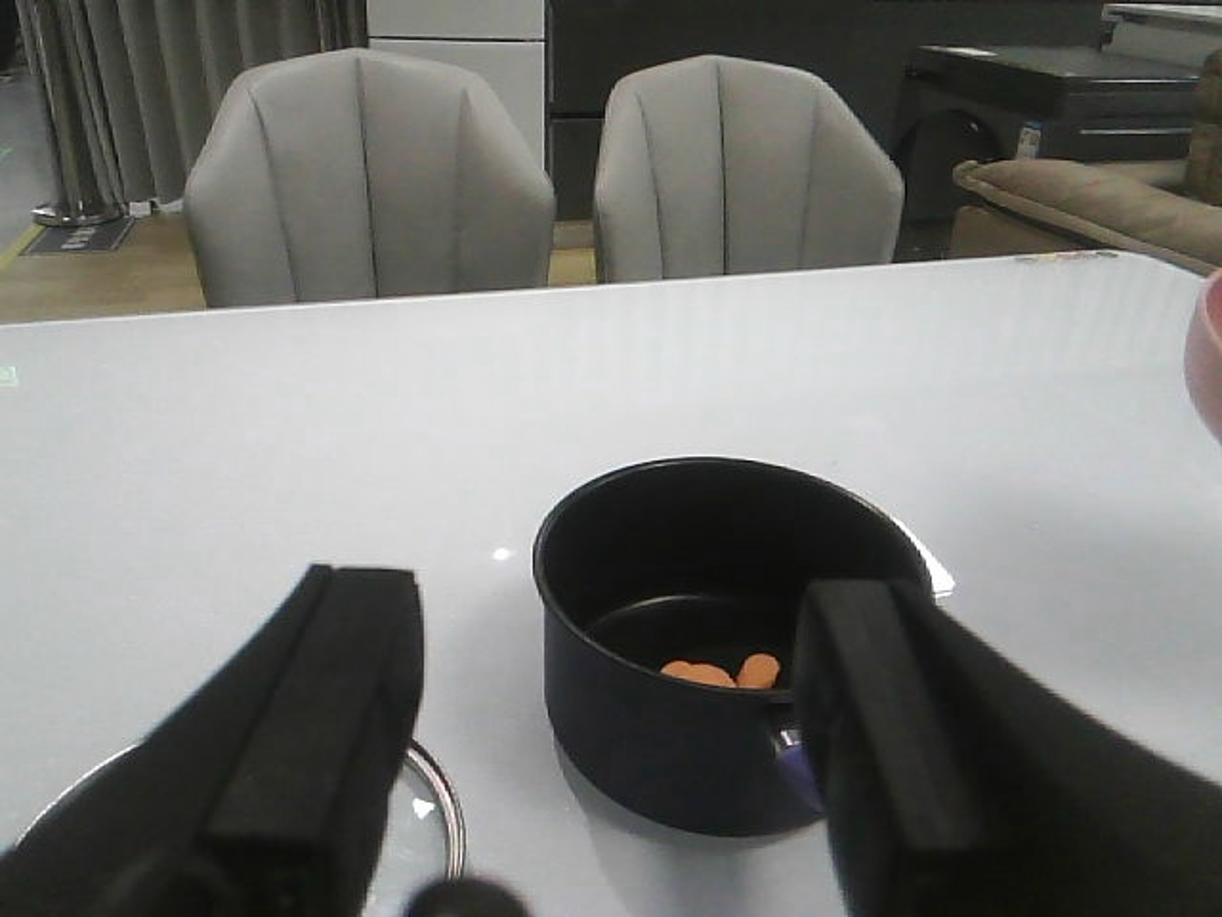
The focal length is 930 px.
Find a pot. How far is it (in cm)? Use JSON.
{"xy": [673, 558], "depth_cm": 49.5}
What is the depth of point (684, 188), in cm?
140.2
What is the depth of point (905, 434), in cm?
69.8
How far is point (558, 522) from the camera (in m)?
0.428
